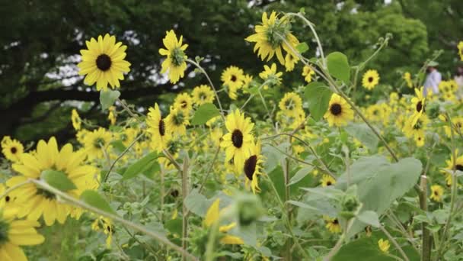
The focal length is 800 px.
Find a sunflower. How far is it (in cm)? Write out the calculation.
Position in the image: (54, 164)
Edges: (17, 213), (82, 150)
Span in pixels = sqrt((82 - 17)^2 + (213 - 150)^2) = 91 px
Actual span: about 10.7 cm
Depth = focal length * actual span / span in pixels = 800 * 10.7 / 91 = 94.1 cm
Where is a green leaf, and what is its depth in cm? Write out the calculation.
Position in the image: (317, 99)
Edges: (316, 82), (317, 120)
Span in pixels = sqrt((317 - 316)^2 + (120 - 82)^2) = 38 px
Actual span: about 6.0 cm
Depth = focal length * actual span / span in pixels = 800 * 6.0 / 38 = 126.3 cm
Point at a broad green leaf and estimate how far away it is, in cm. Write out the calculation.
Position in the image: (380, 182)
Edges: (336, 188), (420, 163)
Span in pixels = sqrt((420 - 336)^2 + (188 - 163)^2) = 88 px
Actual span: about 11.0 cm
Depth = focal length * actual span / span in pixels = 800 * 11.0 / 88 = 100.0 cm
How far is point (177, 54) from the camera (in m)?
1.362
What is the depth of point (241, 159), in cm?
121.3
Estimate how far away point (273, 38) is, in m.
1.282
